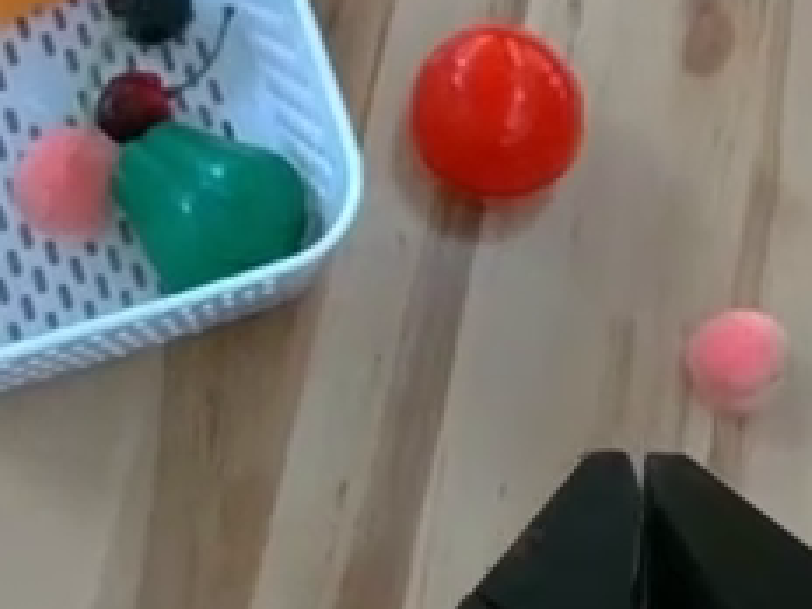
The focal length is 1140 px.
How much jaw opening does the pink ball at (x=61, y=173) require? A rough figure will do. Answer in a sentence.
The real-world width of the pink ball at (x=61, y=173) is close to 3 centimetres.
